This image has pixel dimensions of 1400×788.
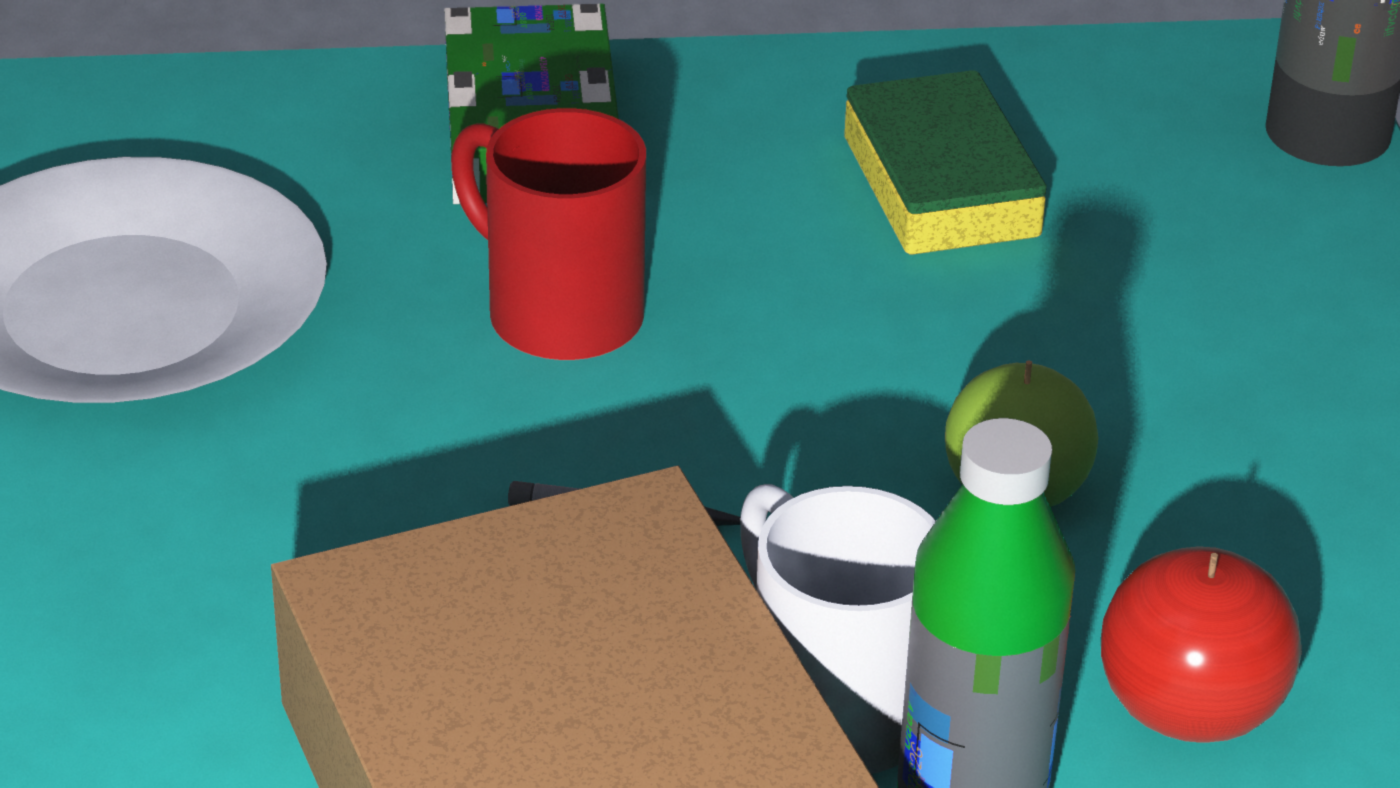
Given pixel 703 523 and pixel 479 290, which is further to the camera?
pixel 479 290

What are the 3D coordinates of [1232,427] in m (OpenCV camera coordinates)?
(0.226, 0.014, 1.405)

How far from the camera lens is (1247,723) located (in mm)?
1227

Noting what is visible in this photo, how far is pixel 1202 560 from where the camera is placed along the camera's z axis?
4.047 feet

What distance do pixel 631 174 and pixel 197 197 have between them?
0.738ft

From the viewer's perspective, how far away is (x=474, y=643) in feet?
3.88

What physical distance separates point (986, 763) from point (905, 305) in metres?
0.34

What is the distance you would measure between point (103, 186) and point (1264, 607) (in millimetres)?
583

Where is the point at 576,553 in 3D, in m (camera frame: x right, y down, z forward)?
(-0.046, 0.059, 1.223)

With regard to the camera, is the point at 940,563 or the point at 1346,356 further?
the point at 1346,356

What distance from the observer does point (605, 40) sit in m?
1.58

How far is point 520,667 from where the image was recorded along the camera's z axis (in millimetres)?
1175

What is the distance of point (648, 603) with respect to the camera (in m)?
1.20

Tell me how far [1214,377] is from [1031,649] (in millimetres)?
327

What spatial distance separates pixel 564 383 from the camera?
1.42 meters

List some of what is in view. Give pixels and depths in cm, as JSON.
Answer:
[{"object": "bottle", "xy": [988, 623], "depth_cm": 112.8}]

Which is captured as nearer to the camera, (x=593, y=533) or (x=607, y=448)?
(x=593, y=533)

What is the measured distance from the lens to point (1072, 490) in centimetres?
134.0
